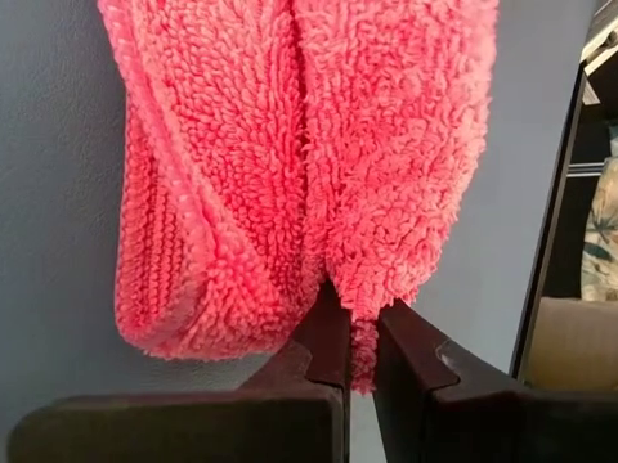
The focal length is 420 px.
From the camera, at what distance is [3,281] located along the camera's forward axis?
0.07m

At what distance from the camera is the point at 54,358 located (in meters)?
0.08

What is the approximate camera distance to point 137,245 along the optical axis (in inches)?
3.40

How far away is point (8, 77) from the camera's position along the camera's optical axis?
2.85 inches

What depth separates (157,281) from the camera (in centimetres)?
8.8

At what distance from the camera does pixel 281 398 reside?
0.04 metres

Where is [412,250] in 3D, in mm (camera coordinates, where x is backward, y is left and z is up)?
(-91, -23, -4)

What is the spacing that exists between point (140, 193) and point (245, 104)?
29 millimetres

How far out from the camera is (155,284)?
8.8cm

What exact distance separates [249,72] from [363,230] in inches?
1.67

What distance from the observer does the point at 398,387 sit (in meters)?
0.07

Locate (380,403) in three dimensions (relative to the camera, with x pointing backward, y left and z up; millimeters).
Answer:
(-82, -14, -34)

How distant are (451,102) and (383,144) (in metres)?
0.02

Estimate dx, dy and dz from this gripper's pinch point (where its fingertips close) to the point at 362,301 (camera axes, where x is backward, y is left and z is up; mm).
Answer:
(18, 1, 5)

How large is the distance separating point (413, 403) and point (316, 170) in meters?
0.05

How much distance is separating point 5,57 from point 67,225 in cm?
3.0

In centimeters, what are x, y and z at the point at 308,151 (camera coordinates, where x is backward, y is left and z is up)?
(-9.7, 0.0, 1.9)

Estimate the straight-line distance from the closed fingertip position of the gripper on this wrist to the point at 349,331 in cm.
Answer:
2.8

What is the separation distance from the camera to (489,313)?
0.16 m

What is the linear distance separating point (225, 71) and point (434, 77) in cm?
4.5
